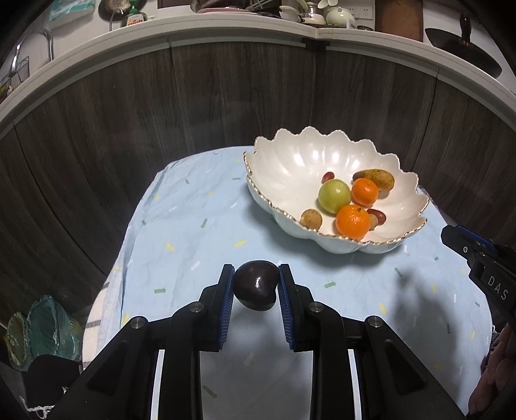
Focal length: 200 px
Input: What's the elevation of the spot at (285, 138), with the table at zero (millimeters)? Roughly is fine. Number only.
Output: 56
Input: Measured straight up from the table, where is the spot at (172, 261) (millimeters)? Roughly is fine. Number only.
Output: 0
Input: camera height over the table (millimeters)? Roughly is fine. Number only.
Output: 199
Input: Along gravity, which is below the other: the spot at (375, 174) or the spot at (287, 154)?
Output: spot at (287, 154)
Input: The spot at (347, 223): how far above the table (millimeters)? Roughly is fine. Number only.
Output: 34
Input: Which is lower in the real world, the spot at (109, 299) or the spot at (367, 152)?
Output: spot at (109, 299)
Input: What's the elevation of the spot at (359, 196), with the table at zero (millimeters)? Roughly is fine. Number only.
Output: 26
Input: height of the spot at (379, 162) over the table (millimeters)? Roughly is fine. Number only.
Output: 50
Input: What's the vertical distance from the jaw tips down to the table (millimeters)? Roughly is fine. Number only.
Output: 81
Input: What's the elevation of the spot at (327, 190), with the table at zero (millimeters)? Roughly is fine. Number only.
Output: 42
